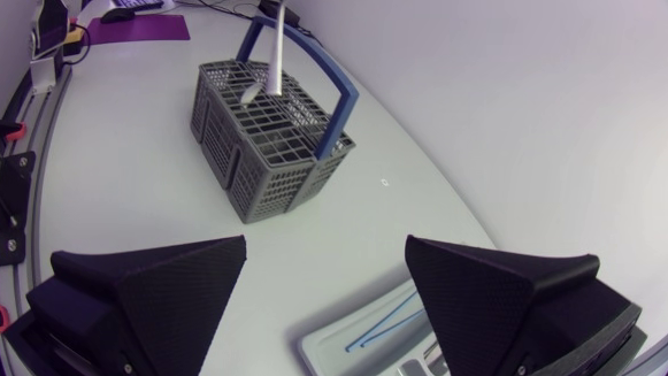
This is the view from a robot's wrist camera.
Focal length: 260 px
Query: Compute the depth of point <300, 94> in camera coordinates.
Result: 37.7 cm.
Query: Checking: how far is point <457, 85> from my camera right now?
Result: 63.4 cm.
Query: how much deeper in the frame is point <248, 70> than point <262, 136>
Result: 7.3 cm.
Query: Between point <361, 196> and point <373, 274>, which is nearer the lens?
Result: Point <373, 274>.
